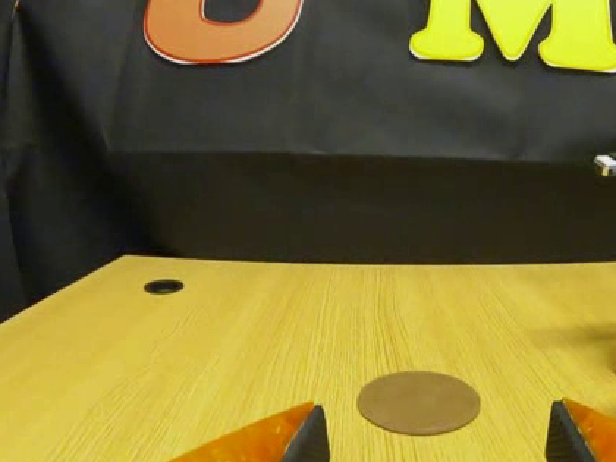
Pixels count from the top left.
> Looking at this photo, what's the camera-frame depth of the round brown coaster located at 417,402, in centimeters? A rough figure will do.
About 30 cm.
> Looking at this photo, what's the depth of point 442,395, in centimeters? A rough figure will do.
Its depth is about 31 cm.
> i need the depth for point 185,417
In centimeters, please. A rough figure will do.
It's roughly 29 cm from the lens.
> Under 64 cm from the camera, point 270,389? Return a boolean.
true
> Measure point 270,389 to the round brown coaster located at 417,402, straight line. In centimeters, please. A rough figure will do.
Approximately 11 cm.
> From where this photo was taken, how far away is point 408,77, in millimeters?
About 605 mm from the camera.
